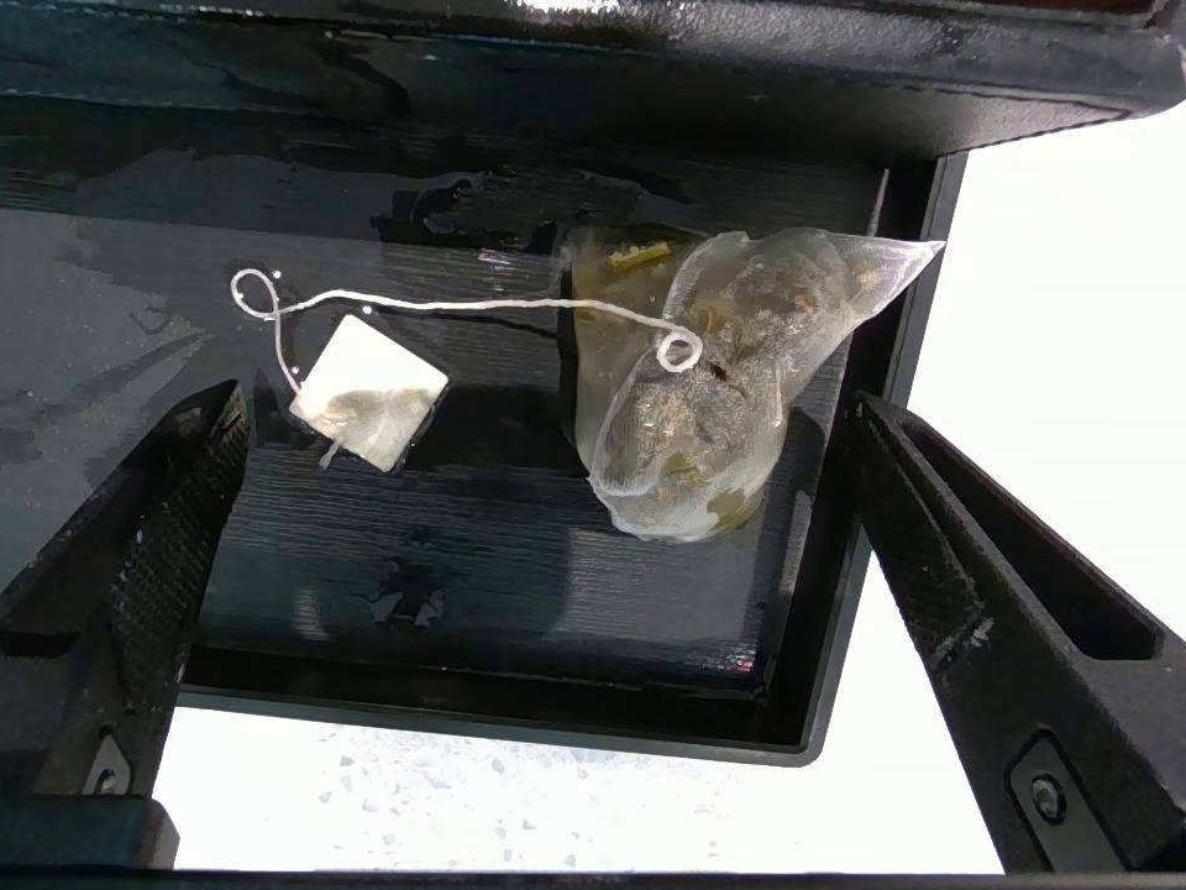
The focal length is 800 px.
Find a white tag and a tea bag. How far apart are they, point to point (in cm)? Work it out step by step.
White tag: at (368, 389), depth ≈ 14.4 cm
Tea bag: at (714, 382), depth ≈ 11.9 cm
Difference in the image plane ≈ 5.5 cm
Depth difference = 14.4 - 11.9 = 2.5 cm
Straight-line distance = sqrt(difference in the image plane^2 + depth difference^2) = sqrt(5.5^2 + 2.5^2) = 6.0 cm
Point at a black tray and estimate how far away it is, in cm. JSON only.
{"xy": [552, 729], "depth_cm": 15.4}
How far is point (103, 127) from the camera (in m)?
0.13
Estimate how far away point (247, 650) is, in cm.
16.0
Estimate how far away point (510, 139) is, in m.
0.13
